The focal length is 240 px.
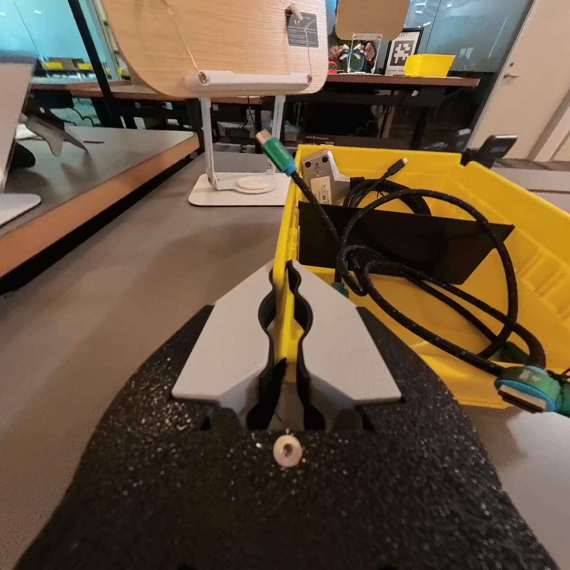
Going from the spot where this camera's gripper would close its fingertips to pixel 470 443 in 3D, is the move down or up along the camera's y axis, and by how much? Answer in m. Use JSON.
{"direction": "down", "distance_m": 0.052}

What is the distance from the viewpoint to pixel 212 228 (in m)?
0.351

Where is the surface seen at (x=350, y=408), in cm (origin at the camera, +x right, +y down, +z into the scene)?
(1.7, 3.2, 6.1)

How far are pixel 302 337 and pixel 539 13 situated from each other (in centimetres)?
471.7

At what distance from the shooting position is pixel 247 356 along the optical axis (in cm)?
7.5

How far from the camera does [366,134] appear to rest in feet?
5.047

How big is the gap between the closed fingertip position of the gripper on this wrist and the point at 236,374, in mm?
94

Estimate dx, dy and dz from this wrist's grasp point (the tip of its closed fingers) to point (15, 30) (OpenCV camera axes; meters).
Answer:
(-3.316, -3.121, 2.794)

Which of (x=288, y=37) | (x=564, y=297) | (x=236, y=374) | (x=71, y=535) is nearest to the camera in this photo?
(x=71, y=535)

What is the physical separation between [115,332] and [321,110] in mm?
2107

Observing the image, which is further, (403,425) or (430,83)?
(430,83)

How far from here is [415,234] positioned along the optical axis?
0.760 ft

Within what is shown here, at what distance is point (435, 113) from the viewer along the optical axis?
325.5cm

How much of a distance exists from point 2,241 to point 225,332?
0.960 ft

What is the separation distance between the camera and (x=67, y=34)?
119.89 inches

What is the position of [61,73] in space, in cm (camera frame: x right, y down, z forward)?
(-290.3, -274.9, 310.3)

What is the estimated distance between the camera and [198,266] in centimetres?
28.4

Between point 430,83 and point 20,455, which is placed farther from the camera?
point 430,83

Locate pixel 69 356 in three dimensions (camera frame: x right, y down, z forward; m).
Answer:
(-0.172, 0.057, 0.191)

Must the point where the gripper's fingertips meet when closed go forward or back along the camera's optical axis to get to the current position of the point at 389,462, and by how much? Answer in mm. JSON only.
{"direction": "back", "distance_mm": 104}

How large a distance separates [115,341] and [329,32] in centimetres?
292.5

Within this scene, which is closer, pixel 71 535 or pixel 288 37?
pixel 71 535

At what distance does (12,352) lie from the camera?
192 millimetres

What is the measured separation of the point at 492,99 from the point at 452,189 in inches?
170.62

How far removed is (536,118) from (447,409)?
16.531 ft

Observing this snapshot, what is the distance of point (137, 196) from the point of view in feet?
1.434

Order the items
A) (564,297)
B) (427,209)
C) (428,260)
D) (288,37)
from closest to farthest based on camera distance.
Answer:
(564,297) < (428,260) < (427,209) < (288,37)
